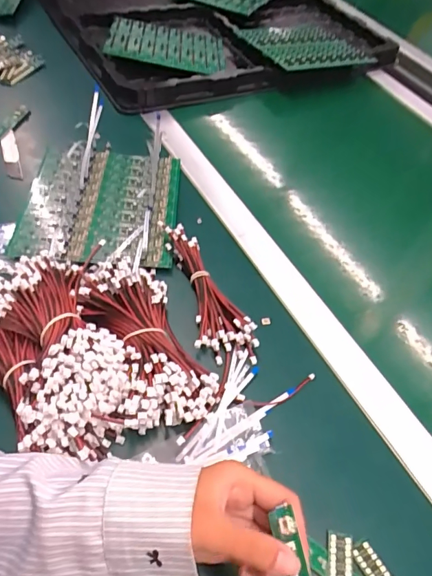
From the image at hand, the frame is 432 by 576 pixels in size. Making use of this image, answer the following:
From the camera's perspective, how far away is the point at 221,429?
14.22 inches

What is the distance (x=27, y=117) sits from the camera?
0.584m

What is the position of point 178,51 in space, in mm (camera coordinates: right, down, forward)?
(-62, -387, 717)

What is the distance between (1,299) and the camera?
35.9 cm

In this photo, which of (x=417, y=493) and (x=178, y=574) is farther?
(x=417, y=493)

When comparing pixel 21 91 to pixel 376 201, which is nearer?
pixel 21 91

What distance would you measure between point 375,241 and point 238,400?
79.7cm

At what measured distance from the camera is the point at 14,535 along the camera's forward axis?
25.8 centimetres

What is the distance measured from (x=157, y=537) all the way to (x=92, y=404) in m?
0.113

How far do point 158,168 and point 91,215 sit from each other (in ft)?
0.373

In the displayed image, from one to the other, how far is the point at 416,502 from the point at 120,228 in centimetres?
38.6

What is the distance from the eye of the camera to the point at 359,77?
0.733 metres

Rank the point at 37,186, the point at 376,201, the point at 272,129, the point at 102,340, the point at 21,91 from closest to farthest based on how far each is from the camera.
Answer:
the point at 102,340, the point at 37,186, the point at 21,91, the point at 272,129, the point at 376,201

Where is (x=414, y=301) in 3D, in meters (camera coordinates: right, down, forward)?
(0.486, 0.034, 1.060)

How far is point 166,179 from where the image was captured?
0.538 metres

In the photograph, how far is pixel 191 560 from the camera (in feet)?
0.771

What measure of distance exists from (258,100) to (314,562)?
65.3cm

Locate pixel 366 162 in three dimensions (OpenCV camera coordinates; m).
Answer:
(0.315, -0.263, 0.915)

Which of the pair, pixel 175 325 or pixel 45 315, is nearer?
pixel 45 315

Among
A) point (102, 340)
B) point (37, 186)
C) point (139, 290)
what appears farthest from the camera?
point (37, 186)

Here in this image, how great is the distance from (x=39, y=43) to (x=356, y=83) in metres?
0.523

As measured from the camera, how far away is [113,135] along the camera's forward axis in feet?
1.945

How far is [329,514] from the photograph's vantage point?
1.191ft
